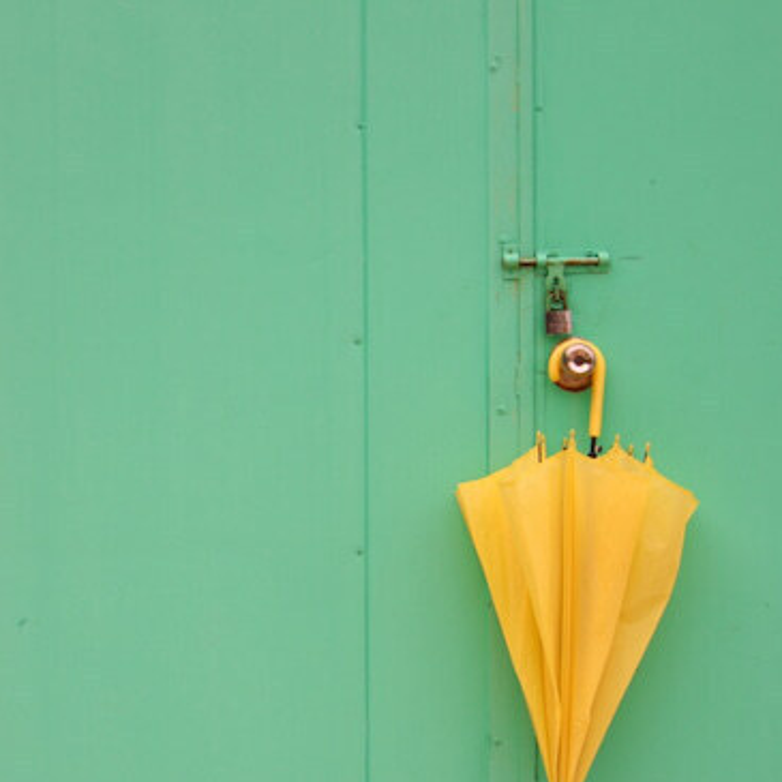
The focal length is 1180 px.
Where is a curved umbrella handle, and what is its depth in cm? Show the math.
Position in the image: (581, 378)
Edges: (568, 339), (598, 453)
Span in the image = sqrt((598 - 568)^2 + (453 - 339)^2) = 118 px
Actual span: about 18.2 cm
Distance = focal length * actual span / span in the image = 1180 * 18.2 / 118 = 182.0 cm
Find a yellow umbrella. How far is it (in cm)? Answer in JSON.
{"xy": [577, 585], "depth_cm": 174.0}
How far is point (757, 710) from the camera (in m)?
1.860
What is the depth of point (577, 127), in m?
1.851
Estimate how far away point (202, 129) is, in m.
1.859
